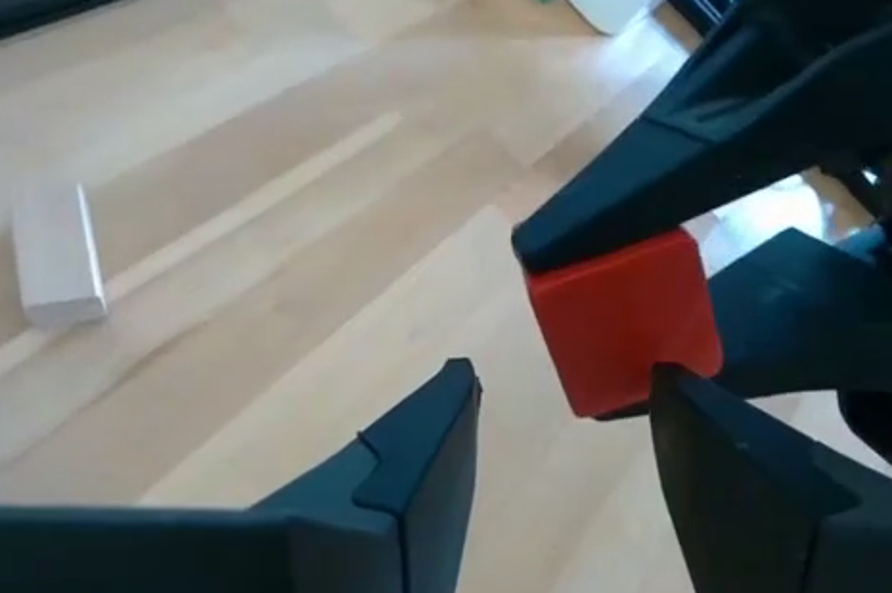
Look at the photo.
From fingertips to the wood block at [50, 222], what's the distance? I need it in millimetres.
From the end effector fingertips to the wood block at [50, 222] it is 285 millimetres.
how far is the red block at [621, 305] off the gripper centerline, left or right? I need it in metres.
To line the gripper up with the red block at [621, 305], it needs to move 0.011 metres right.
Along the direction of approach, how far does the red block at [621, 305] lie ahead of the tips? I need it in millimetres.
The remaining forward travel before the fingers are even with the red block at [621, 305] is 6 millimetres.
